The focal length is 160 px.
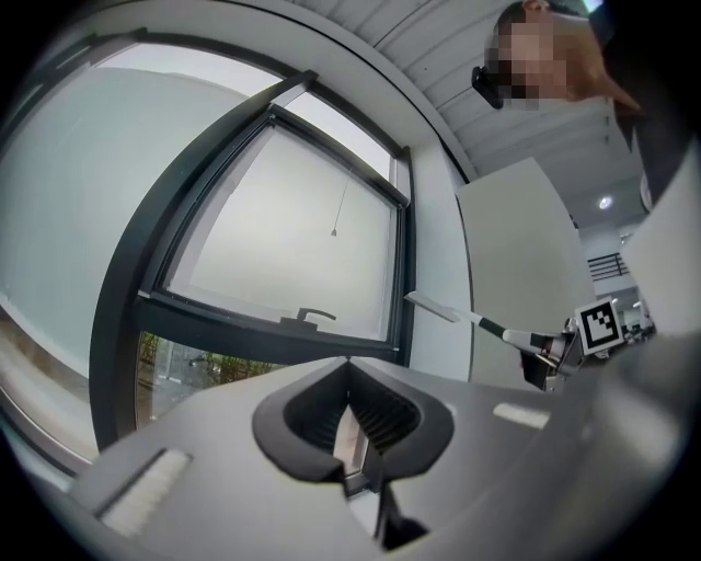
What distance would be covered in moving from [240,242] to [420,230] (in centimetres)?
78.2

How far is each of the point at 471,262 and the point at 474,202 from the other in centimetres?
28.9

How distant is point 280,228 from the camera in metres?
0.495

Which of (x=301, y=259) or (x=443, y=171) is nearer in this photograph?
(x=301, y=259)

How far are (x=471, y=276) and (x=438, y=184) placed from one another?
0.557m

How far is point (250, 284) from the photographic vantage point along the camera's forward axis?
0.414 meters

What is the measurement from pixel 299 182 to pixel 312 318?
504mm

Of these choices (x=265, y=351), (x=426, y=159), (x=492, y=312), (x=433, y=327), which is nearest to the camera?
(x=265, y=351)

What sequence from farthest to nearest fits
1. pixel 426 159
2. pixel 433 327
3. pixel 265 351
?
pixel 426 159
pixel 433 327
pixel 265 351

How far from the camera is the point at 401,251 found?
74.3cm

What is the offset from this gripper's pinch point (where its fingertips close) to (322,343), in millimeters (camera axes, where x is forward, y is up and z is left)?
(357, -129, 95)

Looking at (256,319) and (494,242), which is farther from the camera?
(494,242)

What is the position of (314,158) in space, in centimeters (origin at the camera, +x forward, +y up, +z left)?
(62.6, 54.7, 16.4)

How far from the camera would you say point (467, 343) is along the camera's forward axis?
0.471 meters

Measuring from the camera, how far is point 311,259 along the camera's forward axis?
0.547 metres

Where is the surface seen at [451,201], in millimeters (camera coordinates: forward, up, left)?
(672, 383, -472)

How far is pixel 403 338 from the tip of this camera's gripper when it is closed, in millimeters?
584

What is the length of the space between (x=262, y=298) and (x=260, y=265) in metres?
0.095

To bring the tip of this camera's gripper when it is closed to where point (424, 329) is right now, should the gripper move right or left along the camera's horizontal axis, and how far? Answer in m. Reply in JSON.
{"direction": "right", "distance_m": 0.282}

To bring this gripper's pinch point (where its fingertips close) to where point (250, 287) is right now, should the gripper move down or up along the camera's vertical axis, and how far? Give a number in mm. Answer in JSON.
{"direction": "up", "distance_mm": 37}

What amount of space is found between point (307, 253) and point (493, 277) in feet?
2.113

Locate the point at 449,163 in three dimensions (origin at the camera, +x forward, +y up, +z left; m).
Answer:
(0.801, 0.722, -0.596)

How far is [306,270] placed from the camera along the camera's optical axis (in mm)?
528

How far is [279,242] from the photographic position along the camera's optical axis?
1.597 feet

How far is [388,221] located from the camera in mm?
863

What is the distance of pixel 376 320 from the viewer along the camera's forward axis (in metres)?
0.683

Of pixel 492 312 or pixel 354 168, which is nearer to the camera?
pixel 492 312
